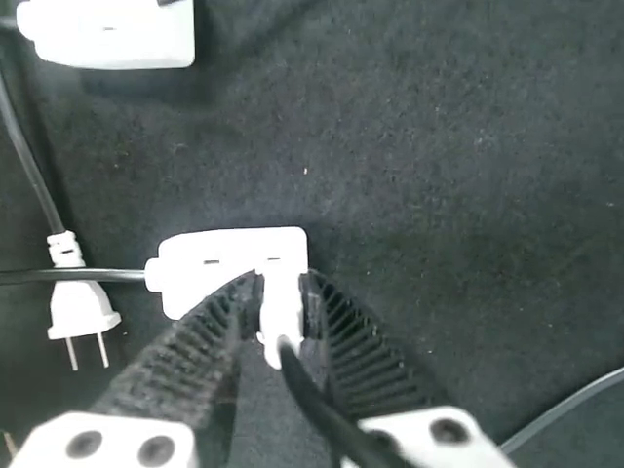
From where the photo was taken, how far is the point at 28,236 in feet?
0.57

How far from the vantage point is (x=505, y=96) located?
0.472ft

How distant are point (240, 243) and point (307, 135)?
0.04 m

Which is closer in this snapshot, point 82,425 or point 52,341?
point 82,425

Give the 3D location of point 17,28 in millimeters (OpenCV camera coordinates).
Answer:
(-105, -72, 160)

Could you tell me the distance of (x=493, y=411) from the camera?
0.16 metres

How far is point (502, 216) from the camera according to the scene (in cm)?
15.0

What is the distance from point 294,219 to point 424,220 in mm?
45

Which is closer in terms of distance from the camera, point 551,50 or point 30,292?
point 551,50

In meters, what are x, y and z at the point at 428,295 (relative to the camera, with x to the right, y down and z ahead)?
(0.043, 0.024, 0.157)

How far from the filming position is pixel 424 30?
5.66 inches

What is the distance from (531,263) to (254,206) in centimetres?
9.7

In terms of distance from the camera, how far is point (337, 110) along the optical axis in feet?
0.49

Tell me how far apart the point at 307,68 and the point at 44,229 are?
0.12 metres

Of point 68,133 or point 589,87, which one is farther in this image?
point 68,133

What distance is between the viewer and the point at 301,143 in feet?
0.51

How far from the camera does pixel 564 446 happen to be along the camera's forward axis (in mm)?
158
